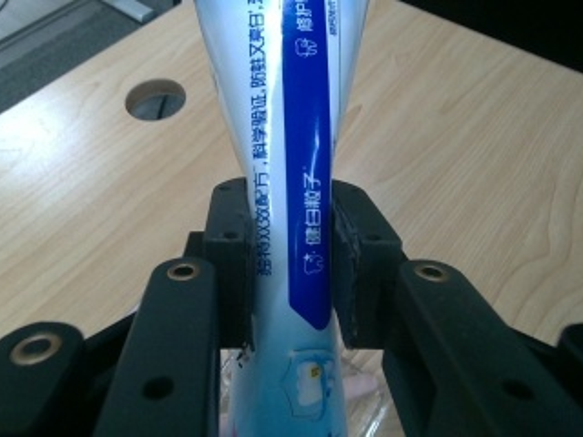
(1) Tell me the distance between the camera and the spot at pixel <99, 279>. In m, please. Digits only.
Solution: 0.230
(2) How far do you reckon the spot at pixel <367, 266> is from the spot at pixel <347, 28> in m? Digits only.
Solution: 0.058
(3) is the spot at pixel <367, 266> behind the spot at pixel <465, 71> depth-wise
Solution: No.
(4) Assess if the spot at pixel <347, 28> is at a larger distance from the camera than the spot at pixel <124, 115>.
Solution: No.
